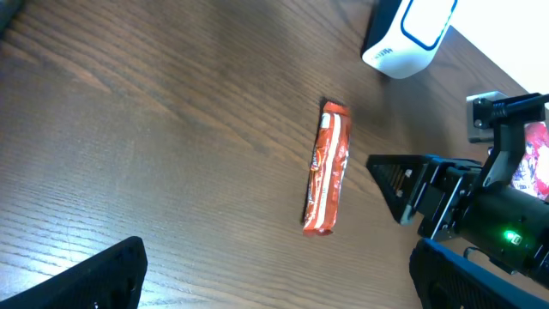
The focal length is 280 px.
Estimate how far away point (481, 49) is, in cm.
53.0
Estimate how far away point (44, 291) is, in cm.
6.1
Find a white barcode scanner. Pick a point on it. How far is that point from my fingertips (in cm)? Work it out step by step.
Where the fingertips would meet: pixel (274, 253), depth: about 9.5 cm
White barcode scanner: pixel (410, 21), depth: about 35.4 cm
Ahead = object depth - fingertip depth = 35.4 - 9.5 = 25.9 cm
Right of the fingertips: about 17.2 cm
Down from the fingertips: about -20.5 cm
Straight-line distance = sqrt(ahead^2 + right^2 + down^2) = sqrt(25.9^2 + 17.2^2 + (-20.5)^2) = 37.2 cm
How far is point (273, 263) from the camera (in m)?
0.347
